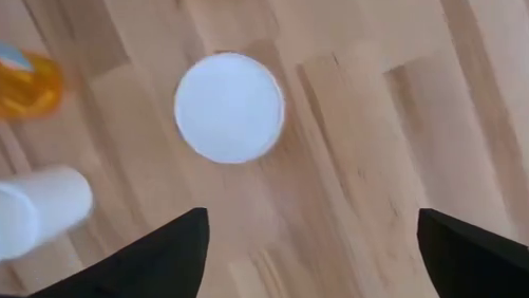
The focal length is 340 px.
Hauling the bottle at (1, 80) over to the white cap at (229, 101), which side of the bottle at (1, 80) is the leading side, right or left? Right
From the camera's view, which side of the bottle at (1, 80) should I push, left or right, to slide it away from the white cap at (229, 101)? Right
